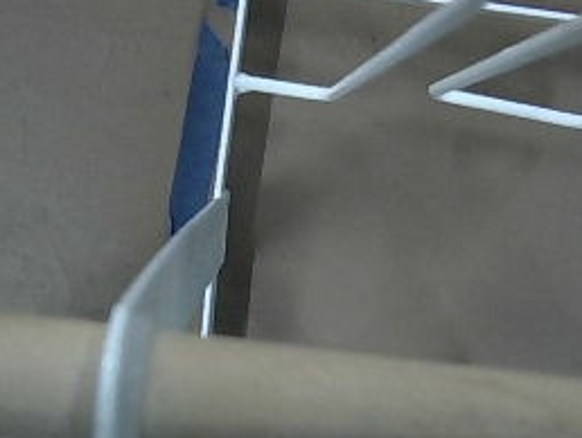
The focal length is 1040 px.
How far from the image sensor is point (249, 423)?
10.5cm

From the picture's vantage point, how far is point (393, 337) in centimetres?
28.1

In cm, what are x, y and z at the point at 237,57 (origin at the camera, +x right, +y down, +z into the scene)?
(-1.4, -4.1, 27.3)

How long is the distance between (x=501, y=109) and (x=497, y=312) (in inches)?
2.14

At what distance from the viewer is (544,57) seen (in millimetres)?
273

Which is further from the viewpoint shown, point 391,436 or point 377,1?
point 377,1

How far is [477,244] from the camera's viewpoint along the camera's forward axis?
27.8 cm

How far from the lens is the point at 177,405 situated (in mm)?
105

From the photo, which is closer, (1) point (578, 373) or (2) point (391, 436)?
(2) point (391, 436)

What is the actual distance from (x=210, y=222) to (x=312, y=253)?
29 millimetres

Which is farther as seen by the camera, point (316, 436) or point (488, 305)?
point (488, 305)

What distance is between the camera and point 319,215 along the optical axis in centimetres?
27.9

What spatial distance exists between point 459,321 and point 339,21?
0.085 metres

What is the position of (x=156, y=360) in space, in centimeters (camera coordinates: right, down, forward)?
(-1.4, 1.4, 10.6)

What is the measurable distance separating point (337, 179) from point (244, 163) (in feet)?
0.081

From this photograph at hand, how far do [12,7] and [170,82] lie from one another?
4.4cm

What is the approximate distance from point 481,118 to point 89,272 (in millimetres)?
112

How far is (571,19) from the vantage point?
272mm

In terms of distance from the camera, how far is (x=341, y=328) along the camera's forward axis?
0.281 m

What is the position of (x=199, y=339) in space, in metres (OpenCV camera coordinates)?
(-0.010, 0.013, 0.110)

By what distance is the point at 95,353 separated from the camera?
10.6 centimetres
